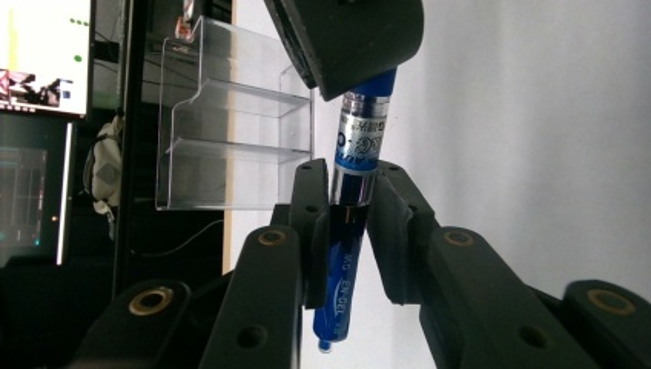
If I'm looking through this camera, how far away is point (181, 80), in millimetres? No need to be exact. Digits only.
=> 253
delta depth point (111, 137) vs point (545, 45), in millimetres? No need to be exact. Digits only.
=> 938
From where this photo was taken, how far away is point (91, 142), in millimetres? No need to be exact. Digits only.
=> 1160
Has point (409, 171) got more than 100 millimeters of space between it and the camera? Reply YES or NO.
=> YES
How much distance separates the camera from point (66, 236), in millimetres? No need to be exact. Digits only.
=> 1049
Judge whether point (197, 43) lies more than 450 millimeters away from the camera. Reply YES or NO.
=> NO
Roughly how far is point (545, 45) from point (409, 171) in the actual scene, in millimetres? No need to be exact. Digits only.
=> 79
